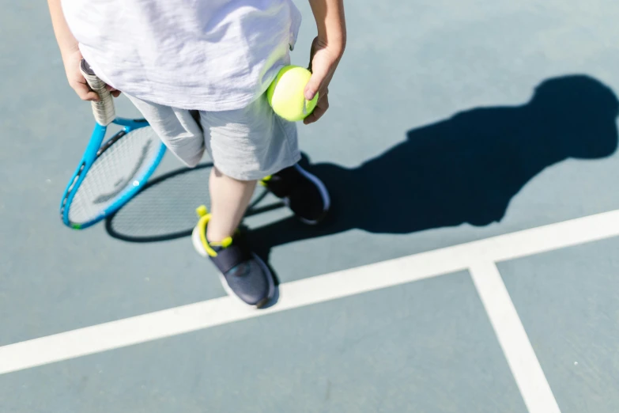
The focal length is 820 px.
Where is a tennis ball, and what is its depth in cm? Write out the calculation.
Location: (291, 93)
Edge pixels: (288, 66), (293, 121)
Apparent size = sqrt((293 - 288)^2 + (121 - 66)^2) = 55 px
True size ≈ 7.1 cm
Distance from the camera = focal length * true size / apparent size = 820 * 7.1 / 55 = 105.9 cm
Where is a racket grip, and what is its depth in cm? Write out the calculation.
Location: (103, 94)
Edge pixels: (82, 58), (109, 123)
Apparent size = sqrt((109 - 82)^2 + (123 - 58)^2) = 70 px
True size ≈ 9.6 cm
Distance from the camera = focal length * true size / apparent size = 820 * 9.6 / 70 = 112.5 cm
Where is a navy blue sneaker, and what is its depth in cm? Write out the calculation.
Location: (235, 265)
Edge pixels: (197, 210), (268, 301)
Apparent size = sqrt((268 - 197)^2 + (301 - 210)^2) = 115 px
True size ≈ 18.9 cm
Distance from the camera = focal length * true size / apparent size = 820 * 18.9 / 115 = 134.8 cm
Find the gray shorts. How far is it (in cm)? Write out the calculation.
Location: (227, 137)
Edge pixels: (127, 96), (300, 153)
Apparent size = sqrt((300 - 127)^2 + (153 - 96)^2) = 182 px
True size ≈ 24.8 cm
Distance from the camera = focal length * true size / apparent size = 820 * 24.8 / 182 = 111.7 cm
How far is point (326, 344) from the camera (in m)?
1.308
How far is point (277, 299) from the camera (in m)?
1.353
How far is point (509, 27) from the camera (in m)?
1.607
